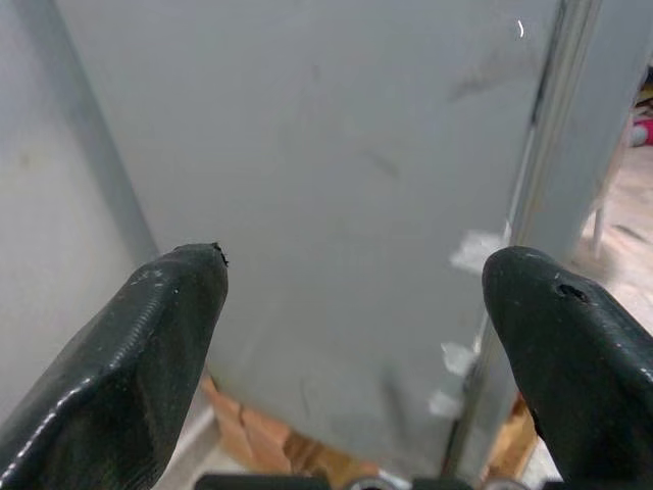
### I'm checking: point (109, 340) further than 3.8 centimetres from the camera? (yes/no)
Yes.

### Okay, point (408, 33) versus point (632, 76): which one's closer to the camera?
Point (632, 76).

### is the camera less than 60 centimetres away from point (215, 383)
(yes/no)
No.

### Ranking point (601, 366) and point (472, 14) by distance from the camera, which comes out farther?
Point (472, 14).

